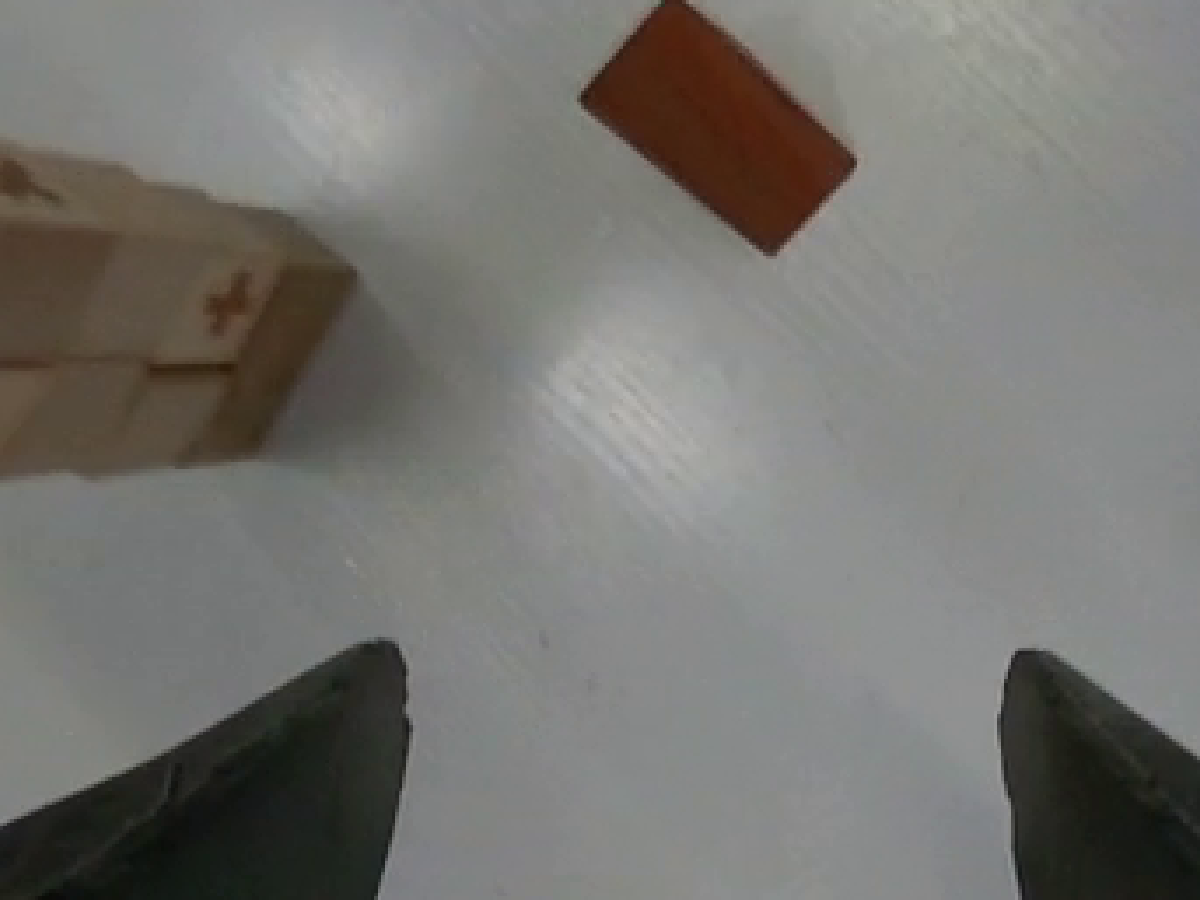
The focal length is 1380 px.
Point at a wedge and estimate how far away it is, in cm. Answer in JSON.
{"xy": [718, 120], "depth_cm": 29.1}
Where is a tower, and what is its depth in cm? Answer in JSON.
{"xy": [22, 320], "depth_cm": 25.2}
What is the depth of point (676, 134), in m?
0.29
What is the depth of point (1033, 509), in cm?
30.4
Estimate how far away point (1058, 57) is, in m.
0.29
